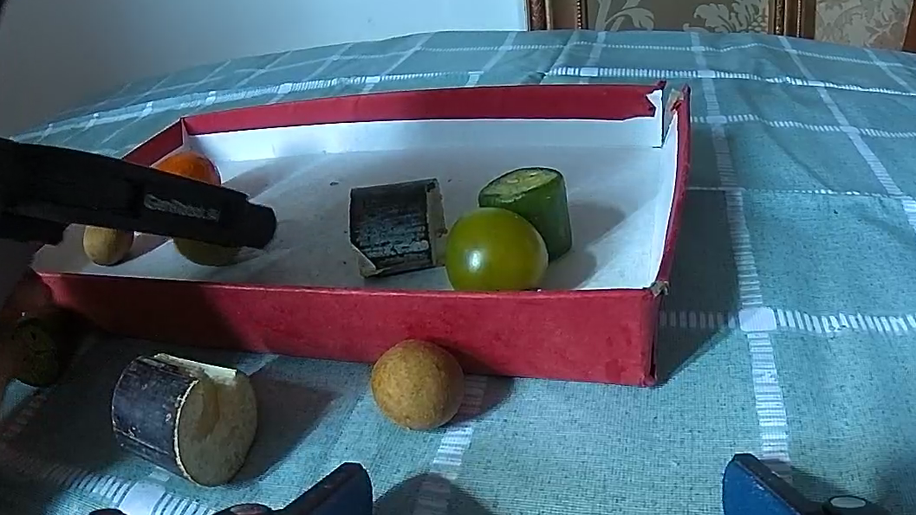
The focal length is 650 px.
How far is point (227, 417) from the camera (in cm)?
16.4
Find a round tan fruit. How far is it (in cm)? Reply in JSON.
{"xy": [417, 384], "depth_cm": 17.3}
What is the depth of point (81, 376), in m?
0.21
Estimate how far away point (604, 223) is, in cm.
27.0
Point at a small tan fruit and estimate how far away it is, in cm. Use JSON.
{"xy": [107, 244], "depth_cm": 26.5}
